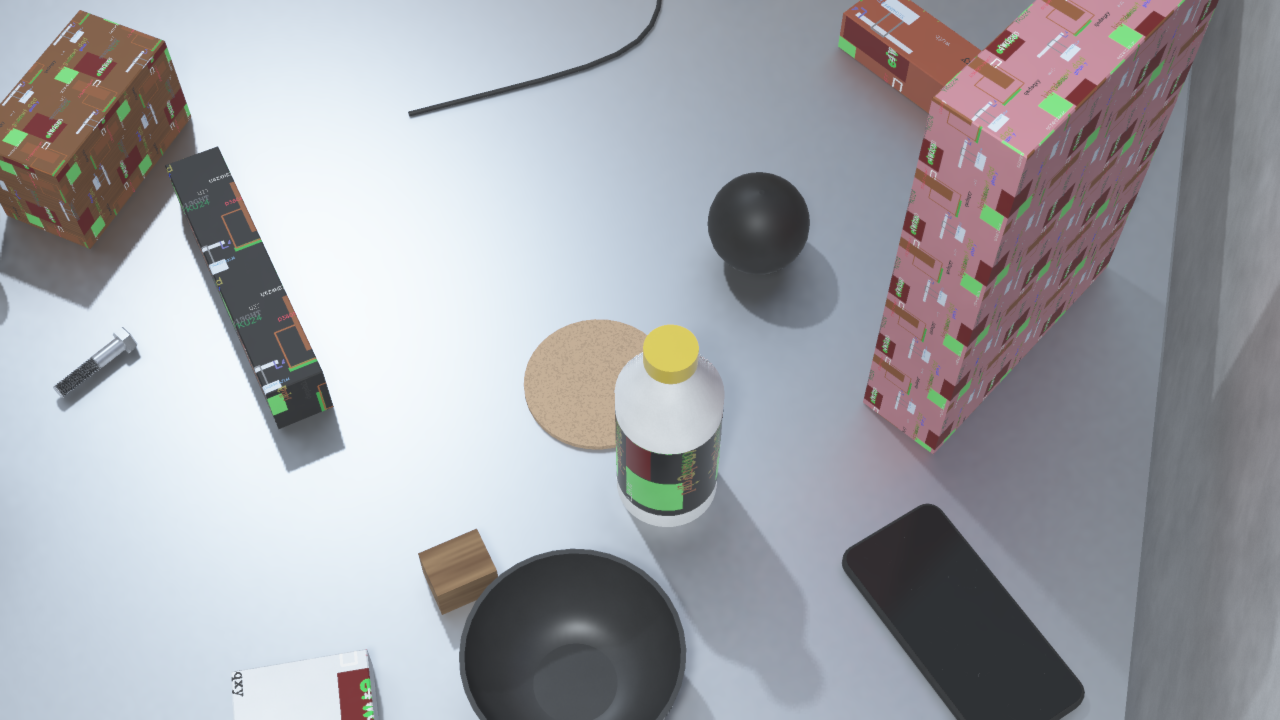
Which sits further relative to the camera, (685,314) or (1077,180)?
(685,314)

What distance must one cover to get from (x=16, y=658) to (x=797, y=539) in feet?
1.52

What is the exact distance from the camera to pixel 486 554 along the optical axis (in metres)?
0.97

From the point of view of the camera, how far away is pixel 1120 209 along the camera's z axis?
1.03 meters

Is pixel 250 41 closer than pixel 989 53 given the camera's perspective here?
No

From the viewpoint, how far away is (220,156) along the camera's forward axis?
3.631ft

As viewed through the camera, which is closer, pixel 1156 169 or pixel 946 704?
pixel 946 704

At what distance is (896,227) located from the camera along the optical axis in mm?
1131

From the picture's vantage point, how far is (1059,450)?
104.1 cm

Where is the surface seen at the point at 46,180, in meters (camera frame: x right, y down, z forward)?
(-0.378, -0.114, 1.063)

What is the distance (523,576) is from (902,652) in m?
0.23

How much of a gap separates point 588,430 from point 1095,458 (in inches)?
12.43

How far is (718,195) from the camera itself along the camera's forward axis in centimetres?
108.2

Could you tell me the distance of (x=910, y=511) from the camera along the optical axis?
1011 mm

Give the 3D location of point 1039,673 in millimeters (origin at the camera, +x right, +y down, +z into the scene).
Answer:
(229, 179, 956)

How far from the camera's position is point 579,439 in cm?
104.0

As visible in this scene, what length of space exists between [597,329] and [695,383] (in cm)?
18.4

